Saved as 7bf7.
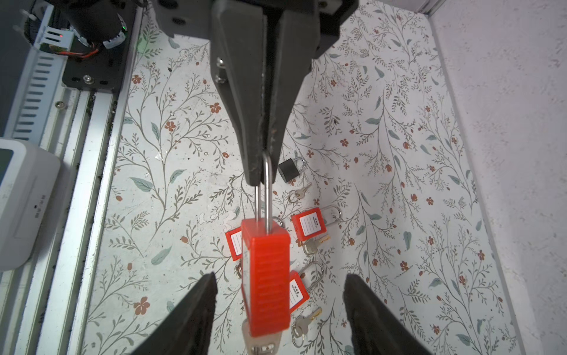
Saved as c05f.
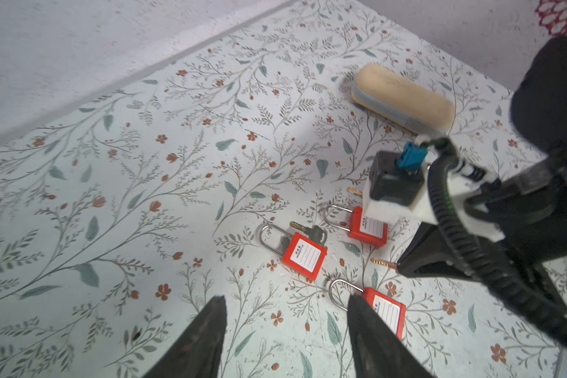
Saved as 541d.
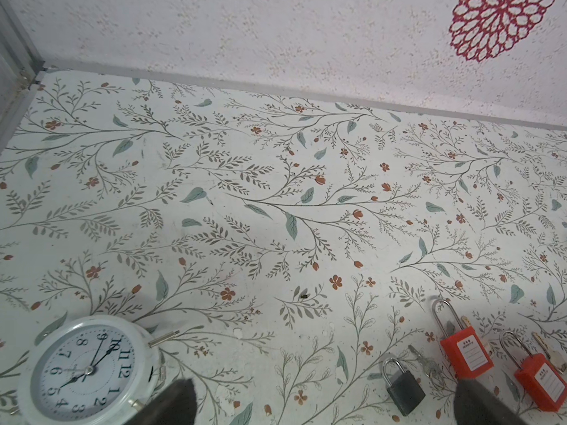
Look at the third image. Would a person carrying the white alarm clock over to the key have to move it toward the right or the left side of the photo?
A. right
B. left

A. right

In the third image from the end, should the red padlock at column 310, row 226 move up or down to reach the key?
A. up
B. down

B. down

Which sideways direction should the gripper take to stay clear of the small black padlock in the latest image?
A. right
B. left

B. left

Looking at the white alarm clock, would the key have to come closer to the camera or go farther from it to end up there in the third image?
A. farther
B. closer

B. closer

